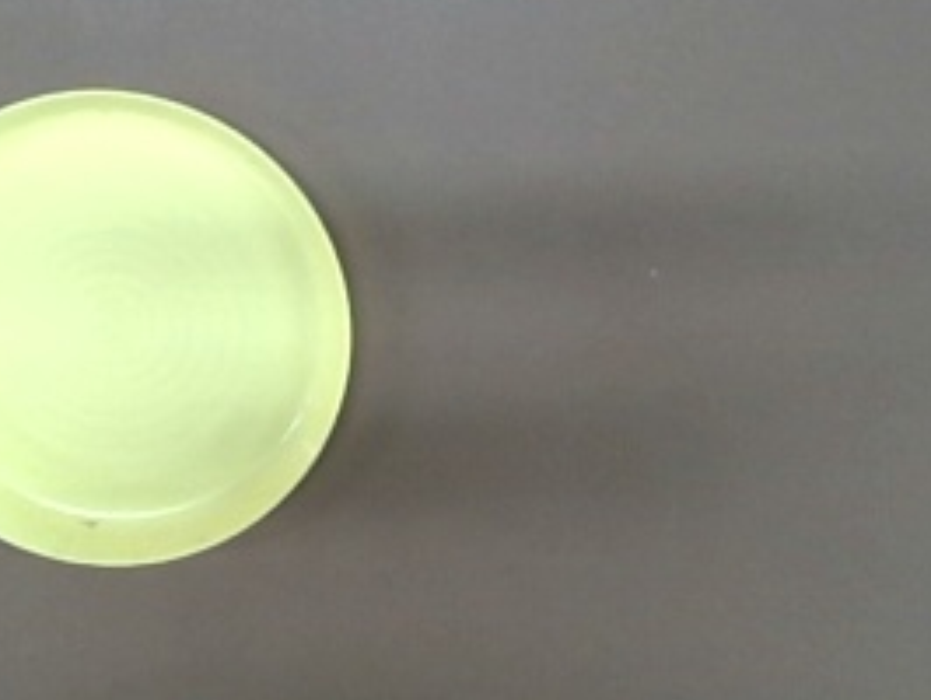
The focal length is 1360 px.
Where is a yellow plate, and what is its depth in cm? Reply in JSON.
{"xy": [106, 316], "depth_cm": 52.8}
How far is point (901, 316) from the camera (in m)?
0.524
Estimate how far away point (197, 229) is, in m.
0.520
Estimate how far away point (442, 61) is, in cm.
50.7
